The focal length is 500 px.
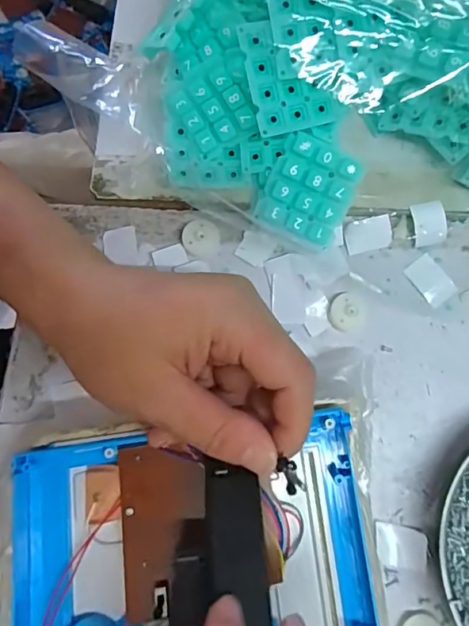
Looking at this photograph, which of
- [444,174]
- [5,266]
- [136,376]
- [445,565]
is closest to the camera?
[136,376]

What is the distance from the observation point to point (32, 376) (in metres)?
0.312

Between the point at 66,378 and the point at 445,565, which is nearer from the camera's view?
the point at 445,565

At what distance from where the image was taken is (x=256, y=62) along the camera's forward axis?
0.253 meters

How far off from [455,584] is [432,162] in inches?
9.12

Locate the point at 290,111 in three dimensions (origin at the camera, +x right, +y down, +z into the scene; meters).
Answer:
(0.031, -0.114, 0.266)

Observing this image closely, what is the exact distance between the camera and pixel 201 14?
0.848ft

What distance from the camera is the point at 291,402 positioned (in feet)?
0.689

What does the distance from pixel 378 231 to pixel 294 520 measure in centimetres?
16.8

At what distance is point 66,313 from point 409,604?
23.3 centimetres

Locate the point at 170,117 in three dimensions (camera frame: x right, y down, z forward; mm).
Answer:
(-38, -117, 288)

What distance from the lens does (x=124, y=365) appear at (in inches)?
8.27

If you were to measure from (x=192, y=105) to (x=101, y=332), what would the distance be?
0.473ft

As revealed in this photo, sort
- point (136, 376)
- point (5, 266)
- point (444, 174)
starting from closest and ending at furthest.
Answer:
point (136, 376) < point (5, 266) < point (444, 174)

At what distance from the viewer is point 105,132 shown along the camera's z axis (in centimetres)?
30.5

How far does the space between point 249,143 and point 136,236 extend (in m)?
0.093

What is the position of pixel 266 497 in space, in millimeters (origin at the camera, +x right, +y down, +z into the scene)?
(16, 87, 258)

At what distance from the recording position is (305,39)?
24.7 cm

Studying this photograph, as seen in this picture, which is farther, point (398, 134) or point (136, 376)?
point (398, 134)

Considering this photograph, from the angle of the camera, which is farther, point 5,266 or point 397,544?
point 397,544

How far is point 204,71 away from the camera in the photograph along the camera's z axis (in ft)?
0.876

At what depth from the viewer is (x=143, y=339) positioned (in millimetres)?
209

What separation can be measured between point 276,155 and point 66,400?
0.187 meters
